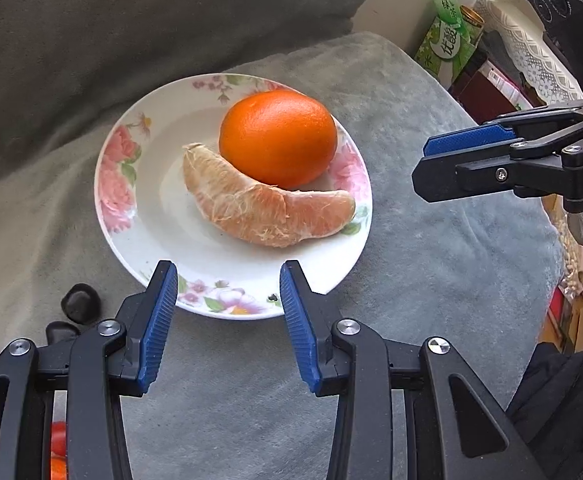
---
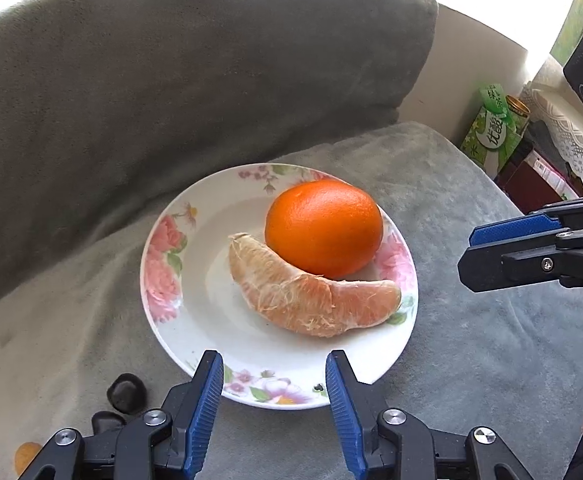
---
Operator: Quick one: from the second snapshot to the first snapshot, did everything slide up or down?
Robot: Up
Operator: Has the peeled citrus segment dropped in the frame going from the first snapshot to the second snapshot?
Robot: Yes
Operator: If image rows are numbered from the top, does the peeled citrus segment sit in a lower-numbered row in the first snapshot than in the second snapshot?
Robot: Yes
